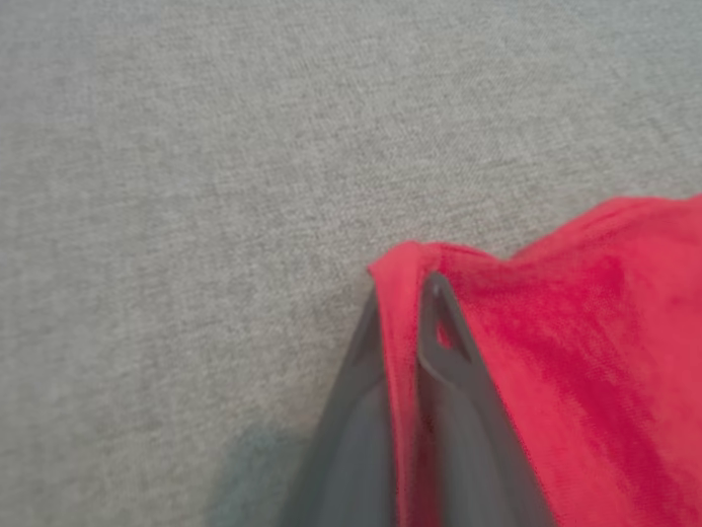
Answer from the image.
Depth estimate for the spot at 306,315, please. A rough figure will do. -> approximately 11 centimetres
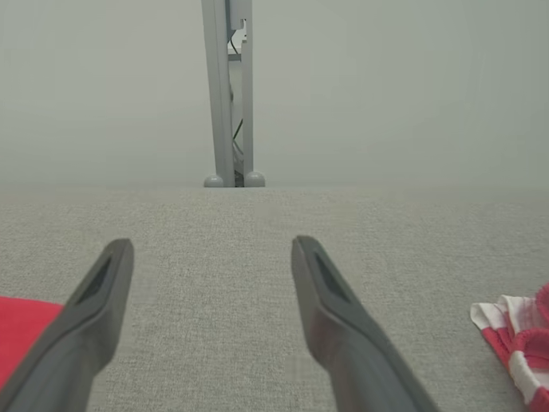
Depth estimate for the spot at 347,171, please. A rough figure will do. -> approximately 76 centimetres
